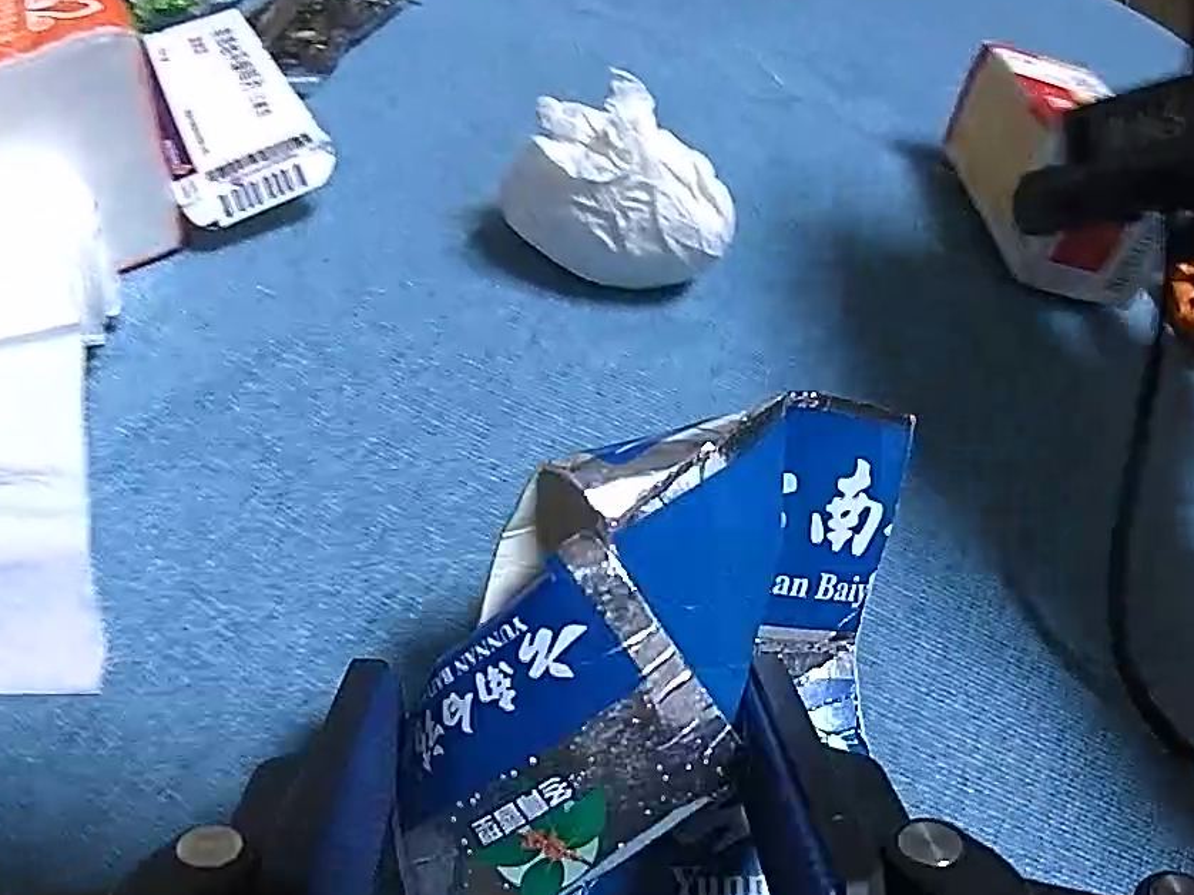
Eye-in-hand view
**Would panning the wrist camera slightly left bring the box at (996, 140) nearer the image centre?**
no

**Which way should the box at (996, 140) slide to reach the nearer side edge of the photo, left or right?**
right

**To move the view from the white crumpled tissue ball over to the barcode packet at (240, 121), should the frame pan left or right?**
left

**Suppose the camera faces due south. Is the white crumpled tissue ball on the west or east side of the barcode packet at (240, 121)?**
west

